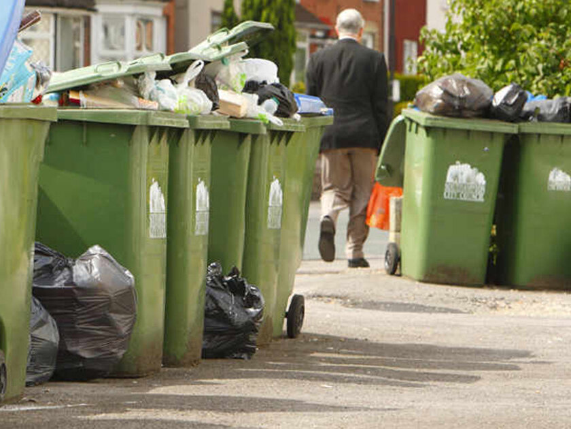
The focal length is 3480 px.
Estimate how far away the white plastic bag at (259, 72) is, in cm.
1723.4
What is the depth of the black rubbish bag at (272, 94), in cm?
1714.1
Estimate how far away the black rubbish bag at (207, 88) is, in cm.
1562.5
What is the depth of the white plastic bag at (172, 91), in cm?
1464.1
